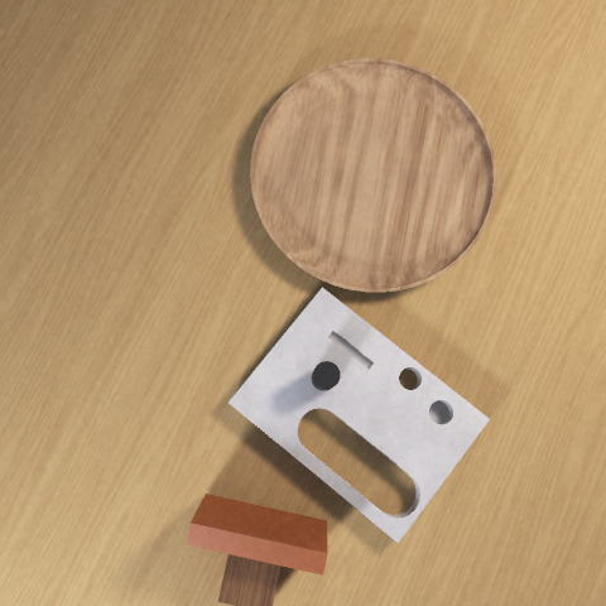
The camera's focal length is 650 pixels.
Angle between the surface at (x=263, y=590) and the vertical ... 90°
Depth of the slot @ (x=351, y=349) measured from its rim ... 5 mm
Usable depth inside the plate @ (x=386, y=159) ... 16 mm
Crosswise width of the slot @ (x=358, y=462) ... 43 mm
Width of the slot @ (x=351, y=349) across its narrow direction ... 9 mm
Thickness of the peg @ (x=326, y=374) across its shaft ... 24 mm
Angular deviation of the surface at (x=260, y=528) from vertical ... 13°
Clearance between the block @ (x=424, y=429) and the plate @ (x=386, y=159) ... 6 mm
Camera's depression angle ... 80°
